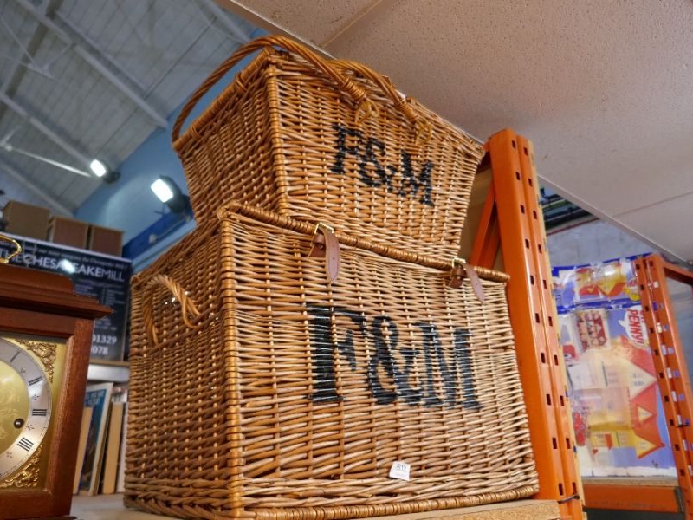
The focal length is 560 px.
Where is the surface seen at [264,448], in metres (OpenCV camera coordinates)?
(-0.10, 0.22, 0.66)

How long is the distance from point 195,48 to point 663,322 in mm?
4125

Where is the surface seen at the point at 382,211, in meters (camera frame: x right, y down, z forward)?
(0.06, -0.08, 0.95)

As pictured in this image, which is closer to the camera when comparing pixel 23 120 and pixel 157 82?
pixel 157 82

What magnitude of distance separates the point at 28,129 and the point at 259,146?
7.23 meters

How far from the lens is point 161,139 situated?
5610 millimetres

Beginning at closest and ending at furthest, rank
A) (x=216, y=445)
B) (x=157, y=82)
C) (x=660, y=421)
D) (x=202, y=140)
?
(x=216, y=445) < (x=202, y=140) < (x=660, y=421) < (x=157, y=82)

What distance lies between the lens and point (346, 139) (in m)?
0.92

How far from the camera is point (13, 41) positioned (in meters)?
5.63

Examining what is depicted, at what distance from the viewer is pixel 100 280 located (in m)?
4.58

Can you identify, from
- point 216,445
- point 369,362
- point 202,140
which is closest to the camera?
point 216,445

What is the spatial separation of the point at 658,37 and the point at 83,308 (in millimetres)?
1067

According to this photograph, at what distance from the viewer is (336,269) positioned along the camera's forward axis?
77 centimetres

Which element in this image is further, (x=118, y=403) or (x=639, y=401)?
(x=639, y=401)

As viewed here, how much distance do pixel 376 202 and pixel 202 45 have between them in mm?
4285

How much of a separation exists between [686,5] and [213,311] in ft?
3.03

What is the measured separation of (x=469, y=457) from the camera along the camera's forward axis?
87 cm

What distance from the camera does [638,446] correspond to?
86.4 inches

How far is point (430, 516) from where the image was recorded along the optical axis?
70cm

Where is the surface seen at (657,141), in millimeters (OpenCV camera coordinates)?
(760, -289, 1384)

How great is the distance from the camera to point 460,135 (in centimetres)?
109

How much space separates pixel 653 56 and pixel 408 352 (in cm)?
75

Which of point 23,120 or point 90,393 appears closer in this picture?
point 90,393
